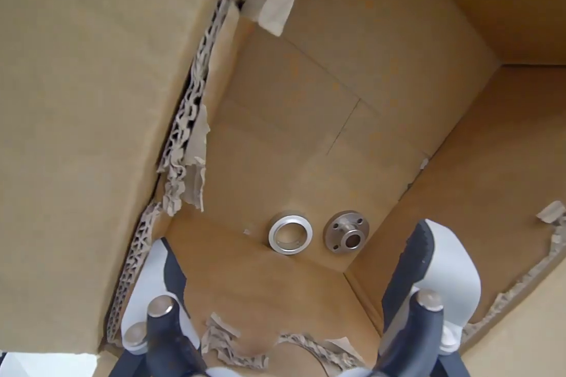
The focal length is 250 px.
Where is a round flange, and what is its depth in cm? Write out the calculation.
Pixel: (347, 231)
Opposite edges: (323, 235), (369, 229)
Apparent size = √((369 − 323)² + (235 − 229)²) = 46 px
True size ≈ 5.6 cm
Distance from the camera = focal length × true size ÷ apparent size = 250 × 5.6 ÷ 46 = 30.4 cm
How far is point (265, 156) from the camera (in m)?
0.24
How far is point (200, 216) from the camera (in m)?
0.25
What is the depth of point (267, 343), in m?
0.18
